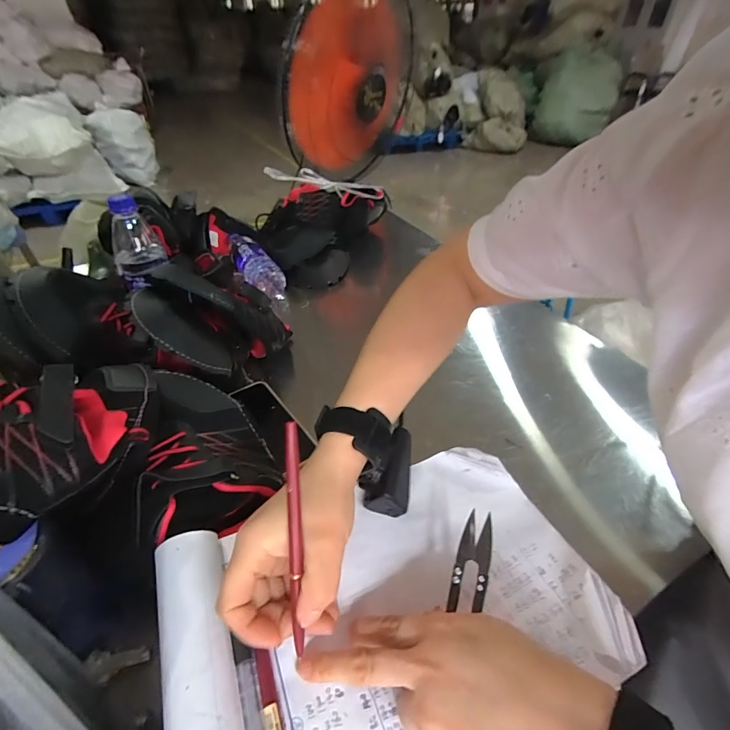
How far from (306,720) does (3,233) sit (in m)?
0.982

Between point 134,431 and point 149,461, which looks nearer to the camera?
point 134,431

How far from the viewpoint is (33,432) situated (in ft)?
0.770

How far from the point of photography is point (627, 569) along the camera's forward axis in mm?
395

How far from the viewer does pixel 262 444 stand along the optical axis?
1.339 ft

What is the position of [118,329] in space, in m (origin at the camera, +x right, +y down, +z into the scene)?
(-0.311, -0.045, 0.494)

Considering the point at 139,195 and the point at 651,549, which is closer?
the point at 651,549

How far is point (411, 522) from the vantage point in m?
0.318

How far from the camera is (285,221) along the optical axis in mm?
833

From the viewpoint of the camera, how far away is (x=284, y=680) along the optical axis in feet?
0.791

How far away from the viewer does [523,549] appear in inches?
11.94

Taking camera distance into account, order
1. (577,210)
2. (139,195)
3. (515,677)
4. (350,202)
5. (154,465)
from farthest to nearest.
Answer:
(350,202) → (139,195) → (154,465) → (577,210) → (515,677)

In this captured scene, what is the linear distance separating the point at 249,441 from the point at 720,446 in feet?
1.203

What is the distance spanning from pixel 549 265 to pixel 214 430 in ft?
1.075

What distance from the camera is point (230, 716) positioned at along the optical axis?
8.39 inches

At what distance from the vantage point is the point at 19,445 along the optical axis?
0.750 feet

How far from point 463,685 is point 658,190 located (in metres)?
0.266

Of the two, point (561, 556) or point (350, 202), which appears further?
point (350, 202)

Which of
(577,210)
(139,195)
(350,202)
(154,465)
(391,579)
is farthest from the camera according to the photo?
(350,202)

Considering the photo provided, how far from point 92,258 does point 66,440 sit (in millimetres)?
760

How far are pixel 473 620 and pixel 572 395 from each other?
1.389 ft

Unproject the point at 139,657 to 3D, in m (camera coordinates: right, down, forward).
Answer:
(-0.183, 0.238, 0.320)

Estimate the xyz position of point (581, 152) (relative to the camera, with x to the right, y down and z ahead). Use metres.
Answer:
(0.146, -0.143, 0.265)
